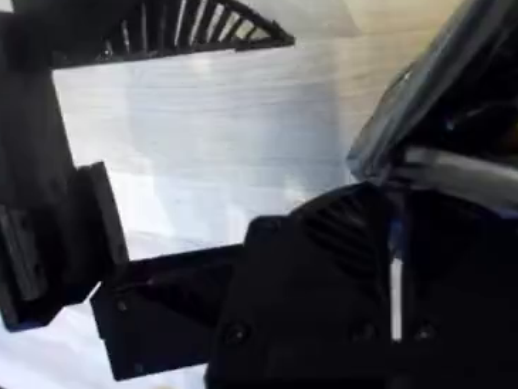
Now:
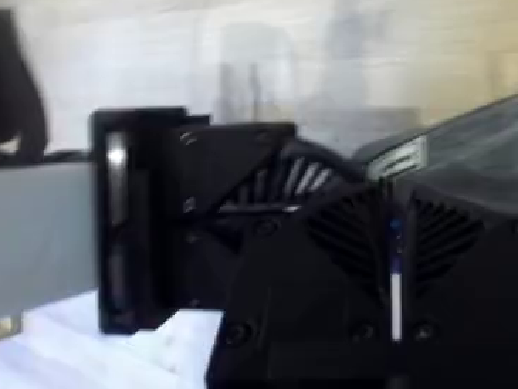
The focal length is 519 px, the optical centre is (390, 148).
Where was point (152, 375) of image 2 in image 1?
hidden
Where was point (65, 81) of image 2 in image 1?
hidden
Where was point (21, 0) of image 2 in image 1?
out of view
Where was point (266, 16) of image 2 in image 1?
out of view
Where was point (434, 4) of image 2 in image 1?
out of view
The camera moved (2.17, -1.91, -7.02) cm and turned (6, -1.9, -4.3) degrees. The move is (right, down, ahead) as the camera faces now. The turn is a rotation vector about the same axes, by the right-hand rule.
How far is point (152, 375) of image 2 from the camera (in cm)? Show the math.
Same point in image 1: hidden, so can't triangulate
Estimated depth: about 48.6 cm
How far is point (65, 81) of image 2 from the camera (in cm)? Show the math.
Same point in image 1: hidden, so can't triangulate
Estimated depth: about 53.7 cm
